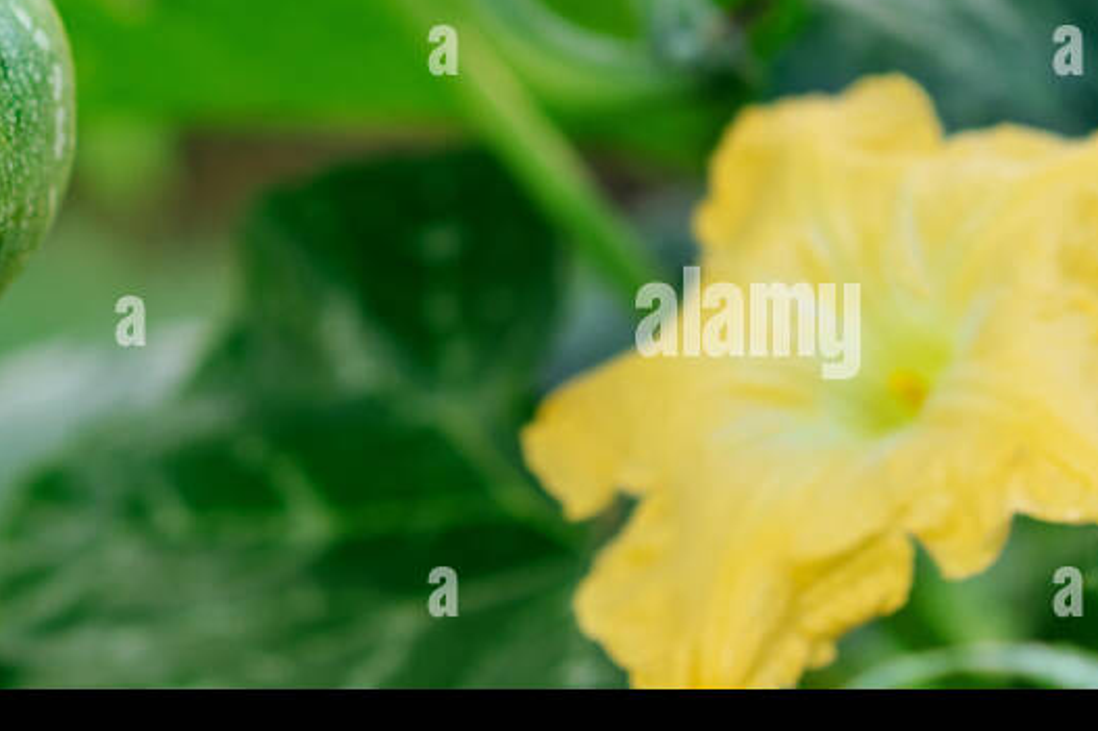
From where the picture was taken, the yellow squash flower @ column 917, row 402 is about 0.628 metres away.
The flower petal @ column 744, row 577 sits 0.585 metres from the camera.
